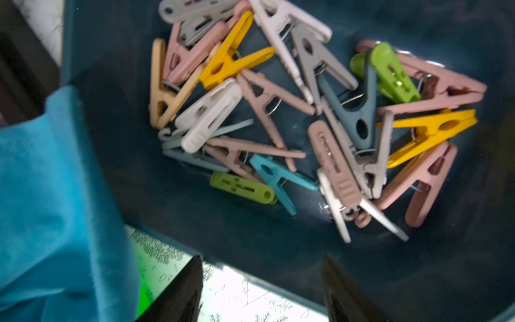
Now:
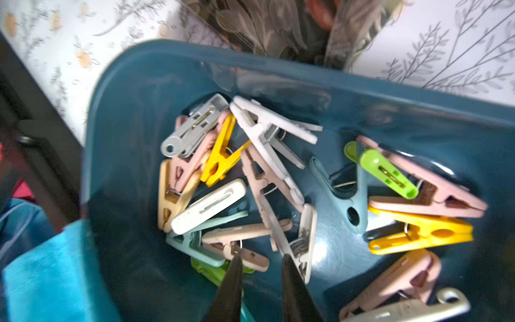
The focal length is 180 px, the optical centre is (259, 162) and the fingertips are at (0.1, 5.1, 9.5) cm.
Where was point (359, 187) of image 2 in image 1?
[368, 94]
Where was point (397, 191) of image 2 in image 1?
[402, 96]
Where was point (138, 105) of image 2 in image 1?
out of view
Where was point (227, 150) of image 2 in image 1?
[234, 54]
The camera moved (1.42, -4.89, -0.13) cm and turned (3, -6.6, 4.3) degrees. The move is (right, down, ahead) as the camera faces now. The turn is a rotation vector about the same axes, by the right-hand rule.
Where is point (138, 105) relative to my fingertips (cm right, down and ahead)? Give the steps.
Same point in image 1: out of view, so can't triangulate
Depth: about 11.7 cm
Right of the camera: about -7.9 cm
Down from the camera: about -3.5 cm
Offset = (right, down, depth) - fingertips = (-7.9, -3.5, 11.7) - (0.1, 5.1, 9.5) = (-8.0, -8.6, 2.2) cm
Would closing now pinch that exact spot? no
